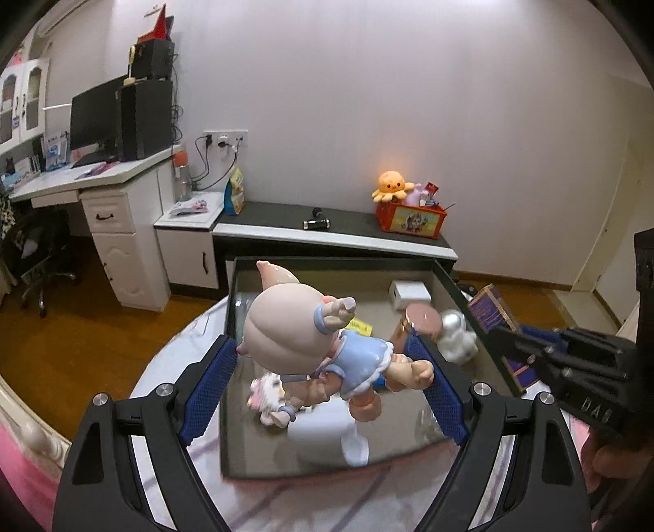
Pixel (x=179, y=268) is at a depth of 110.2 cm.
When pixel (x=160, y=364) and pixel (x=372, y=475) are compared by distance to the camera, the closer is pixel (x=372, y=475).
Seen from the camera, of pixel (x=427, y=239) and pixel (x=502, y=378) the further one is pixel (x=427, y=239).
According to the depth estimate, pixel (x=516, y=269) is 165.8 cm from the camera.
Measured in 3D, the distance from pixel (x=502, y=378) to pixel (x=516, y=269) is 206.1 cm.
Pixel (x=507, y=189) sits 125.9 cm from the camera.
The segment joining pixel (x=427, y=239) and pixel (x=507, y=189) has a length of 77.8 cm.
